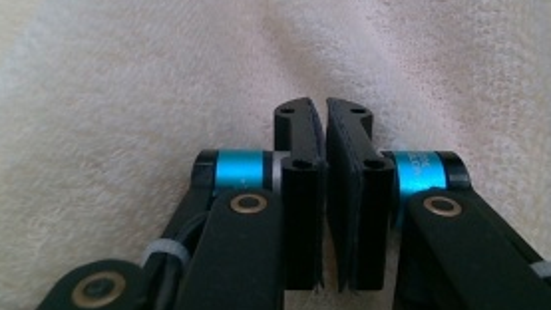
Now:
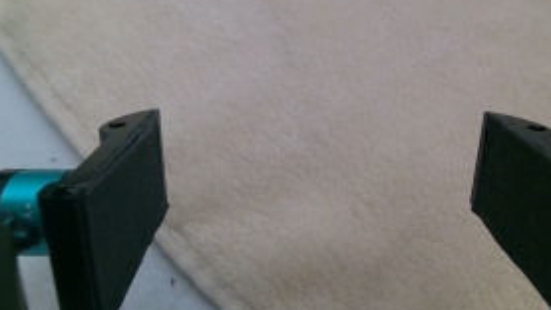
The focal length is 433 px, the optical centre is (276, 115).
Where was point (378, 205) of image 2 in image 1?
[53, 69]
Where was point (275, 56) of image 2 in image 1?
out of view
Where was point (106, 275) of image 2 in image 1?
on the gripper
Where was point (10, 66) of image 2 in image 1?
out of view
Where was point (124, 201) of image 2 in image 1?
on the gripper
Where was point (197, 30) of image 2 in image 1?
out of view
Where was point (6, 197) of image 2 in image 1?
on the gripper
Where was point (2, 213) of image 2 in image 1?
on the gripper
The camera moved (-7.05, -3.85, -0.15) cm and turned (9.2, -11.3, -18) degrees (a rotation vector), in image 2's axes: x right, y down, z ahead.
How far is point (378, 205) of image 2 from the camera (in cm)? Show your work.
Same point in image 1: (53, 69)
Lens distortion: small
Without the rotation = (53, 69) rotated by (-9.2, 11.3, 18) degrees = (166, 90)
Shift in x = 166 - 378 = -212 px
Pixels from centre = 166 - 276 = -110 px
Depth = (focal length * move right - pixels from centre * move ahead) / shift = (433 * (-7.05) - (-110) * (-0.15)) / (-212) = (-3052.65 - 16.5) / (-212) = -3069.15 / (-212) = 14.5 cm
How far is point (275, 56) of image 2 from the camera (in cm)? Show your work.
Same point in image 1: out of view, so can't triangulate
Depth by eye ≈ 17.6 cm
